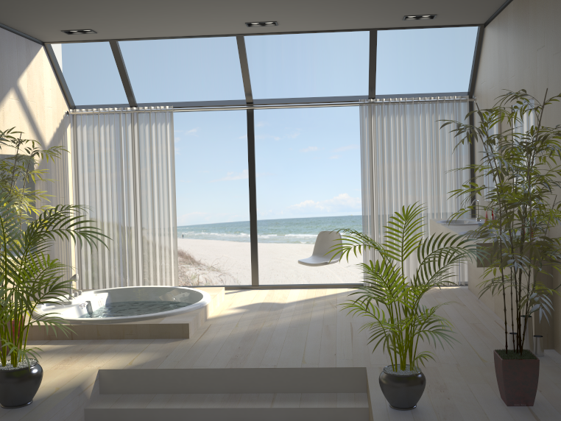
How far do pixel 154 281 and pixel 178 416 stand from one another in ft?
11.0

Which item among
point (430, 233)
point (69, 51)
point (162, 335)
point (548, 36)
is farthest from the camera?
point (69, 51)

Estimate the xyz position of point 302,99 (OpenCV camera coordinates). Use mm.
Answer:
(254, -1250, 7304)

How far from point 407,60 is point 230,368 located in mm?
13967

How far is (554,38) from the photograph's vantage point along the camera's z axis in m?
4.40

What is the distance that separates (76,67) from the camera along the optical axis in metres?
16.0

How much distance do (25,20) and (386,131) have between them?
3.79 meters

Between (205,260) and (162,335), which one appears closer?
(162,335)

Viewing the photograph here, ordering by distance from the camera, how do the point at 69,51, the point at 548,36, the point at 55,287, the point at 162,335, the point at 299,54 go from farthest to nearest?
the point at 299,54 > the point at 69,51 > the point at 162,335 > the point at 548,36 > the point at 55,287

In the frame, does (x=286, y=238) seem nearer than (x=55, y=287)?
No

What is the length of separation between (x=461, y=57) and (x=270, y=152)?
220 inches

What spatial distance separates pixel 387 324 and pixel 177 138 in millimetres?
14268

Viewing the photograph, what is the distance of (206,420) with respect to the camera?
4224 mm

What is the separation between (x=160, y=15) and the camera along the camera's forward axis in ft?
19.1

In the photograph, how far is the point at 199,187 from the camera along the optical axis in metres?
17.4

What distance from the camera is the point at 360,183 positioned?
687 inches

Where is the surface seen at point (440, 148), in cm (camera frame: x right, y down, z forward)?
(176, -68, 711)

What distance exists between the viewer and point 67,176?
7407 mm

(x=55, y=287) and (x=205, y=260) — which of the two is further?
(x=205, y=260)

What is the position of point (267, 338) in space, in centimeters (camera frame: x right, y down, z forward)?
(-10, 102, 523)

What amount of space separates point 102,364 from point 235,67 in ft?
44.8

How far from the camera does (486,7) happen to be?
5.77 m

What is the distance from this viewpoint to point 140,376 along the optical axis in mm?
4530
